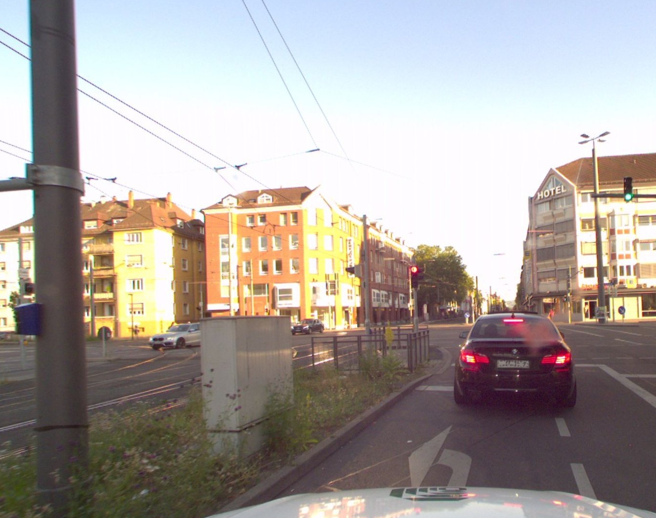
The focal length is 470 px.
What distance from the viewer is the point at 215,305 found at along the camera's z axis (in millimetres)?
67429

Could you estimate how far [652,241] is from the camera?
5072cm

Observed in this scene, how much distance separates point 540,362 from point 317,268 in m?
60.6

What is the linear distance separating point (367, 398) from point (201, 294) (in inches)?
2499

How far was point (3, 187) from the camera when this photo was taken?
378 centimetres

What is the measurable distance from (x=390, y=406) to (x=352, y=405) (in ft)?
2.02

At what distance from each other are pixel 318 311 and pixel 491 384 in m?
68.2

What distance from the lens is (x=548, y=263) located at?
56.7m

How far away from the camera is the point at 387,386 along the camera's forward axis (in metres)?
8.38

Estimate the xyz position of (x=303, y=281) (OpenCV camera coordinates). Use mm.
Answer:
(-2689, 3050, 65235)

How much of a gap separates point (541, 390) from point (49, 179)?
574 centimetres

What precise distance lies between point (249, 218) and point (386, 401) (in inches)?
2503

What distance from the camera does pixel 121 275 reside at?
7192 cm

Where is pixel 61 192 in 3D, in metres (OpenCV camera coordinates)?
(-1.65, -0.39, 3.50)

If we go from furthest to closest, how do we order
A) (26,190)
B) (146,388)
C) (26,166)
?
(146,388) → (26,190) → (26,166)

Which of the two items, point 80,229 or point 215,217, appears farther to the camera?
point 215,217

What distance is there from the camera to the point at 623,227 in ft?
169

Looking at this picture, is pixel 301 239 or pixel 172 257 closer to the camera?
pixel 301 239

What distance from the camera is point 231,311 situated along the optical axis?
54556 mm

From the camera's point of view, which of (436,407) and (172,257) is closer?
(436,407)

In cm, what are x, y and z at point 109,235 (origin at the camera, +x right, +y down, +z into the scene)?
(-3000, -288, 7579)

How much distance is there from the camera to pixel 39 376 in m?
3.34

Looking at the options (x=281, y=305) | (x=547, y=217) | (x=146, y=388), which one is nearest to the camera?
(x=146, y=388)
